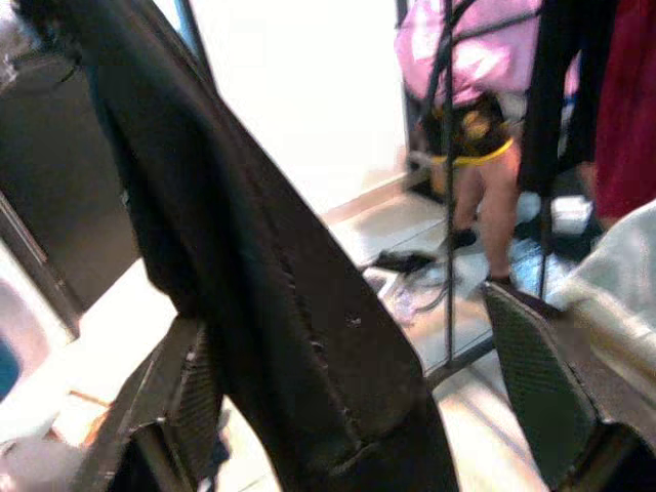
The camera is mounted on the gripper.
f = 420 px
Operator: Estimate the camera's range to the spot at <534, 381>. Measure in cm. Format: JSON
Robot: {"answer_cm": 8.6}
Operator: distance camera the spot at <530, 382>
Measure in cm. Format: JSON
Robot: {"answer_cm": 8.8}
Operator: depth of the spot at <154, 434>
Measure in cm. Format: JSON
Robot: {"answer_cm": 6.8}
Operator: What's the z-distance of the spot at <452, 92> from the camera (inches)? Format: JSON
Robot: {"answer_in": 28.9}
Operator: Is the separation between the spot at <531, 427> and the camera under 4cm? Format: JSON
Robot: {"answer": false}
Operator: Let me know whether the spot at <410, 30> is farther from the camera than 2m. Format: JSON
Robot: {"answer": false}
